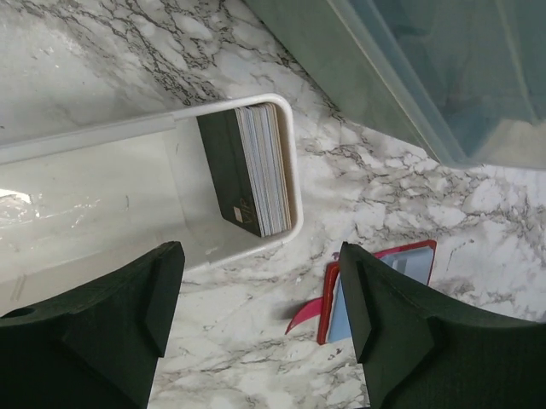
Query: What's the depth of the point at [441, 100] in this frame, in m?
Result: About 0.163 meters
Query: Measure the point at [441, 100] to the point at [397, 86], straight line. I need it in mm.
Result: About 23 millimeters
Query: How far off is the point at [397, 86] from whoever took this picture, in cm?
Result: About 16.2 centimeters
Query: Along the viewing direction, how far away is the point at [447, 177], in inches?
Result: About 15.0 inches
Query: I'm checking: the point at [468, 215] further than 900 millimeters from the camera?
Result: Nope
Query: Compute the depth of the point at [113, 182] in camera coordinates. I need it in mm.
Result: About 222 millimeters
